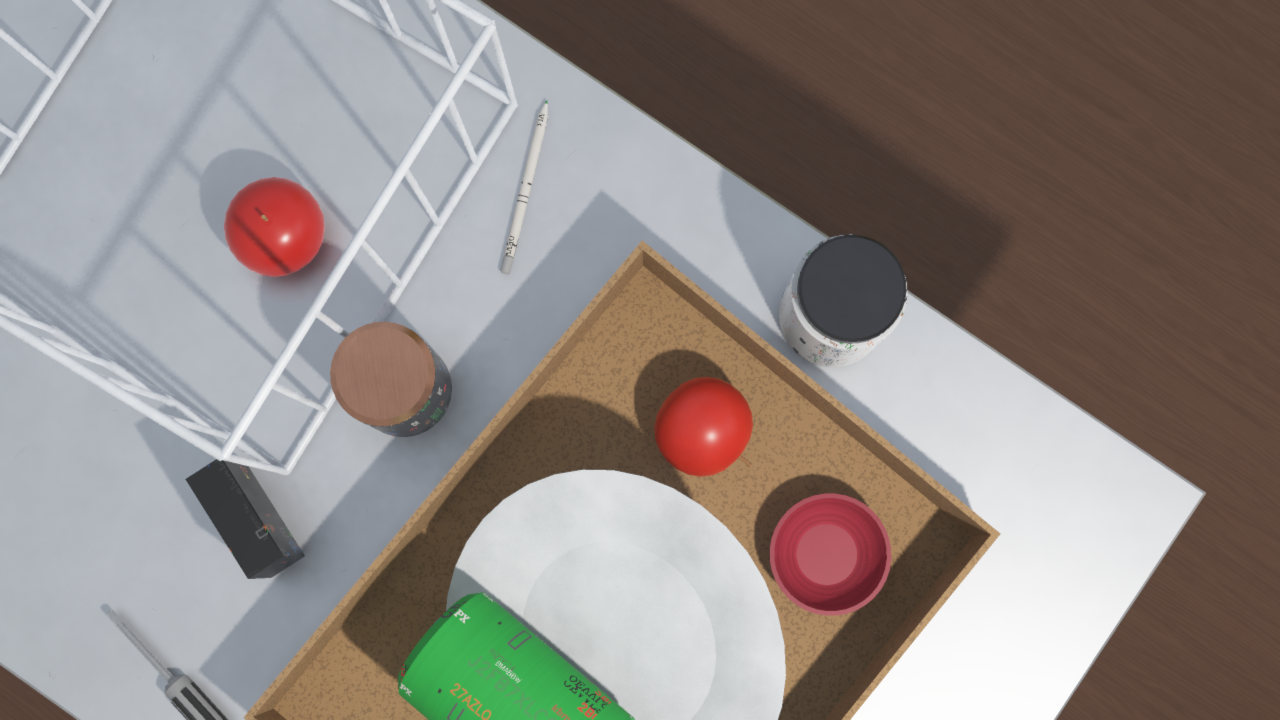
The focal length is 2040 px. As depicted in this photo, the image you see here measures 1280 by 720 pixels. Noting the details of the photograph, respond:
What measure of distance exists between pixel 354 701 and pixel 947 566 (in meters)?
0.41

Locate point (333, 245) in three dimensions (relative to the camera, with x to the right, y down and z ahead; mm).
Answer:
(-212, -79, 1409)

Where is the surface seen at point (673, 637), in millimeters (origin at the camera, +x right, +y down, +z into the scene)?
(21, 176, 1296)

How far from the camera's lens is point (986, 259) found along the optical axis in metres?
2.07

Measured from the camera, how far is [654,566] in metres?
1.29

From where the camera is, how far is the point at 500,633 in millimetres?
1268

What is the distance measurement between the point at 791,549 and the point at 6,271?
22.53 inches

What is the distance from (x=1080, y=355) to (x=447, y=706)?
3.297 ft

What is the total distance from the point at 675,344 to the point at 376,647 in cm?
28.9

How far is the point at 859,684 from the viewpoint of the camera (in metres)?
1.35

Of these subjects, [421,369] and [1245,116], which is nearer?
[421,369]

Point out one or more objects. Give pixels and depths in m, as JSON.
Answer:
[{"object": "bowl", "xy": [830, 554], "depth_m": 1.381}, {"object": "jar", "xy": [842, 300], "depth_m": 1.259}]

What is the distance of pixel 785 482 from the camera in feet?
4.56

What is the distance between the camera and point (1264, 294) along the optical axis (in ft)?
6.78

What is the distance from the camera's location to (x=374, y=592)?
138.3 cm

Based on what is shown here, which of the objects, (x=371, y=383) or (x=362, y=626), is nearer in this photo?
(x=371, y=383)

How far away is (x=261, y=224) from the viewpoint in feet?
4.42

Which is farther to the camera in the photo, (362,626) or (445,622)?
(362,626)
